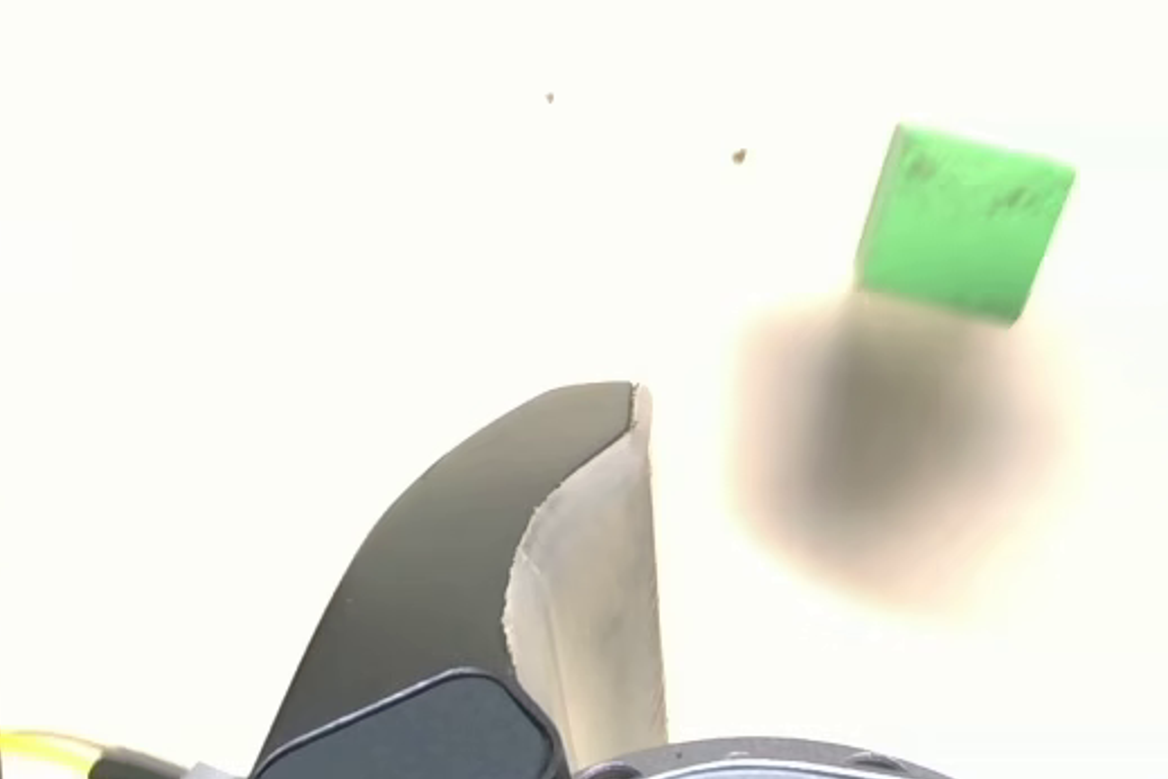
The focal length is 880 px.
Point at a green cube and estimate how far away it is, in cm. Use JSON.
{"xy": [966, 212], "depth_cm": 21.3}
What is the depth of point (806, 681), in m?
0.327
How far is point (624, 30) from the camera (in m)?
0.243
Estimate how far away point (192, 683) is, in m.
0.389
